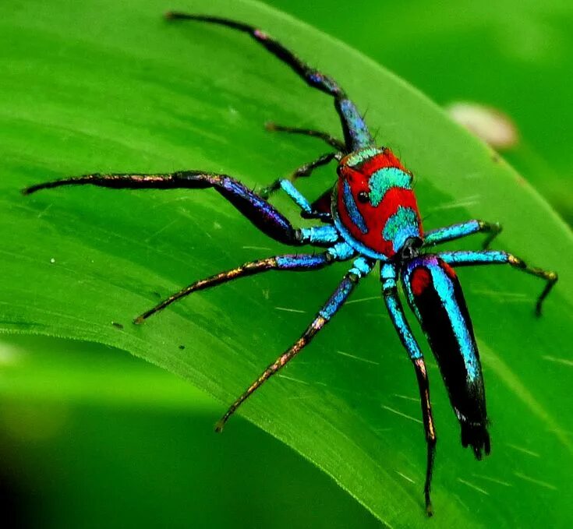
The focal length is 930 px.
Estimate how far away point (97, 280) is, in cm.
1.9
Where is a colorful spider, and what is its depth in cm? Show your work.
Pixel: (362, 238)
Edges: (168, 16), (487, 421)
Apparent size = sqrt((487 - 168)**2 + (421 - 16)**2) = 516 px
Actual size ~ 1.2 cm
Depth = focal length * actual size / apparent size = 930 * 1.2 / 516 = 2.2 cm
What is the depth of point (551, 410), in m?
0.02
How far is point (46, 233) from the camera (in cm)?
1.9
